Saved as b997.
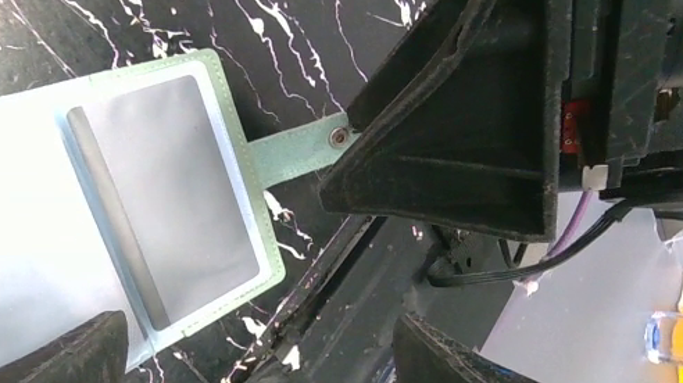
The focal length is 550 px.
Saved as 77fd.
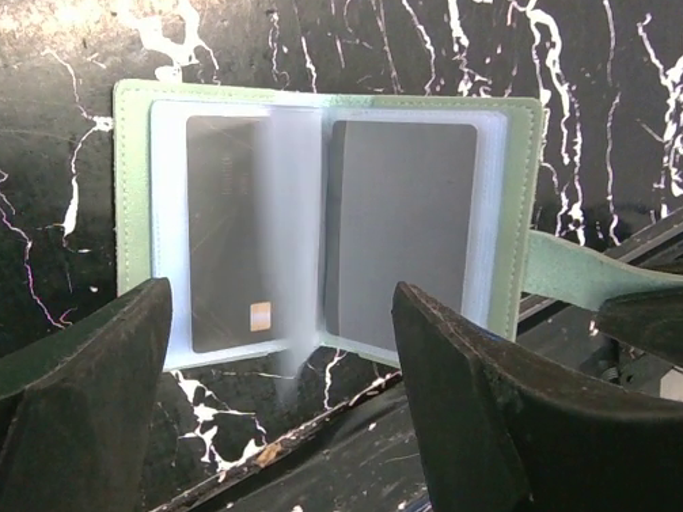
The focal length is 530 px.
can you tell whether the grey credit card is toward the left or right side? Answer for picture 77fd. Left
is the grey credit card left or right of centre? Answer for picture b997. Left
